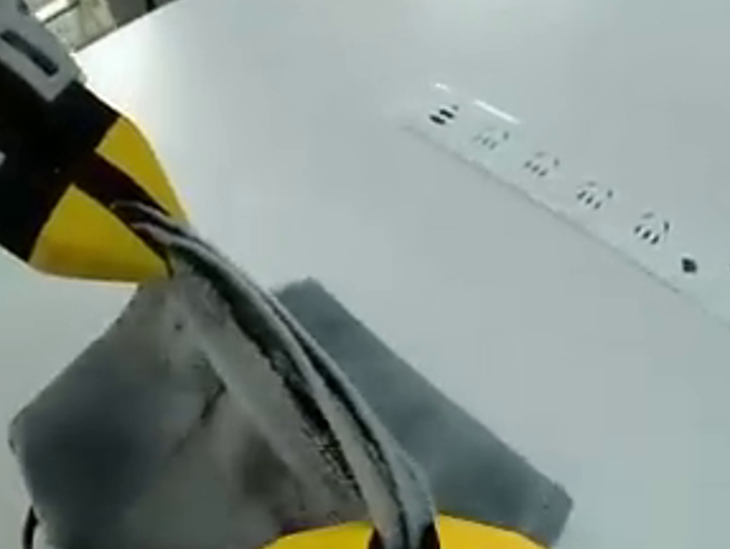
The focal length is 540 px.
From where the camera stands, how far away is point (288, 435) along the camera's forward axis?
14.5cm

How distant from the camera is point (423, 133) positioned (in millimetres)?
365

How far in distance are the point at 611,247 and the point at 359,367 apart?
15.7 centimetres

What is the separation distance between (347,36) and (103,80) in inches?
10.69

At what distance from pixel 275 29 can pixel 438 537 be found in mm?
527

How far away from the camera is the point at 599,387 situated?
0.759 feet

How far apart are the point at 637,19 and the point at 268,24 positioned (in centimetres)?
38.8

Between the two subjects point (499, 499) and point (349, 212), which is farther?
point (349, 212)

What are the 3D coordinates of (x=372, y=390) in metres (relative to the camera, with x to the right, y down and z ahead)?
(0.003, 0.051, 0.236)

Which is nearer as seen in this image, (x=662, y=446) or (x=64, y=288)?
(x=662, y=446)

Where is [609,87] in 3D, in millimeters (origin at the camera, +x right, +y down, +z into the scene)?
(194, -151, 380)

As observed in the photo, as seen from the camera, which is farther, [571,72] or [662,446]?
[571,72]

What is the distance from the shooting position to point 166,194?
0.178m

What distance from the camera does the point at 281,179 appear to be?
13.89 inches

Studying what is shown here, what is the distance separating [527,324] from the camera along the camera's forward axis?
259mm

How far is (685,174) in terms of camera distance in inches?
12.25

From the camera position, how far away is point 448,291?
27.8 centimetres

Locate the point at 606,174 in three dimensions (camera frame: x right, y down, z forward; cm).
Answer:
(15.5, -6.6, 31.9)

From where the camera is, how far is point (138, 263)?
162mm

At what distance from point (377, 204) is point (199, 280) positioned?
0.576 ft

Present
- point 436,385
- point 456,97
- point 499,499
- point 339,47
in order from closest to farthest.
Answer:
point 499,499 < point 436,385 < point 456,97 < point 339,47

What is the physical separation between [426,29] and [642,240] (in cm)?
30.1

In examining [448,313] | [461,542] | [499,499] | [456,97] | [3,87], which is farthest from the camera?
[456,97]
